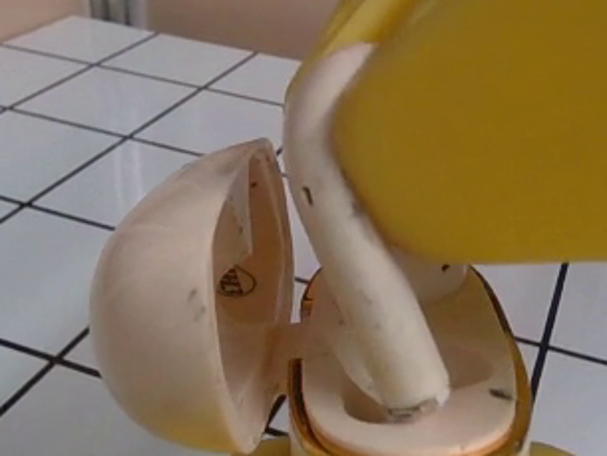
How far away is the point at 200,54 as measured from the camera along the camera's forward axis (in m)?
0.690

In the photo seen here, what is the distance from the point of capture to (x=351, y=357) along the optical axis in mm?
71

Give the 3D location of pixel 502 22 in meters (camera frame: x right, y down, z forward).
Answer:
(0.013, -0.014, 0.051)

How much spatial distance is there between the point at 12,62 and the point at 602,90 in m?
0.670

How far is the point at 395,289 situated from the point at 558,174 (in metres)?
0.017

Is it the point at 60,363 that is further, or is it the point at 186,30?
the point at 186,30

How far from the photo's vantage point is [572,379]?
35.0 centimetres

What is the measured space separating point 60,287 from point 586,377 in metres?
0.257

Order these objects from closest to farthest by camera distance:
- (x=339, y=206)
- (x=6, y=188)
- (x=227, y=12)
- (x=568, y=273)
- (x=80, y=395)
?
(x=339, y=206), (x=80, y=395), (x=568, y=273), (x=6, y=188), (x=227, y=12)

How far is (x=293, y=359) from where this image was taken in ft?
0.259

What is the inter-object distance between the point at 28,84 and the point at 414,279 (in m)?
0.597

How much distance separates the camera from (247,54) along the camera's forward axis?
69.4 cm

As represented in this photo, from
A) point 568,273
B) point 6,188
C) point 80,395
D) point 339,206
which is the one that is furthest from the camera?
point 6,188

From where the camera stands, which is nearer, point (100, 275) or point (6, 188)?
point (100, 275)

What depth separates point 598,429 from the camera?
324 millimetres

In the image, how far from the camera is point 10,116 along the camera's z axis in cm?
56.9

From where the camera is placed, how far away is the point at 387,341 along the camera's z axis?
0.065 meters

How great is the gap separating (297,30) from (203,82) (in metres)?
0.147

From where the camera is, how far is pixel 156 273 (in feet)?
0.210

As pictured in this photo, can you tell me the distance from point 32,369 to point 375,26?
0.312m

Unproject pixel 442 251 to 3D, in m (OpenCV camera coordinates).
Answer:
(0.011, 0.002, 0.061)

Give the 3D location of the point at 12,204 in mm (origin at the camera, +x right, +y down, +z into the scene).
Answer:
(-165, -14, 469)

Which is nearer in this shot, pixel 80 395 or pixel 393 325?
pixel 393 325
